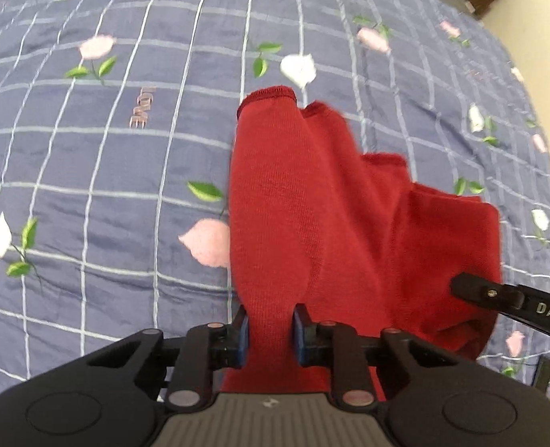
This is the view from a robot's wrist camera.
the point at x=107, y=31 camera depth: 11.3 inches.
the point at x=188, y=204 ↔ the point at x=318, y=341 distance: 7.7 inches.
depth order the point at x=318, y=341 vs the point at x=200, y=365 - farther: The point at x=318, y=341.
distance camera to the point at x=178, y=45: 12.0 inches.
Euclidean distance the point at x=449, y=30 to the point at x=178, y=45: 21.0 inches.
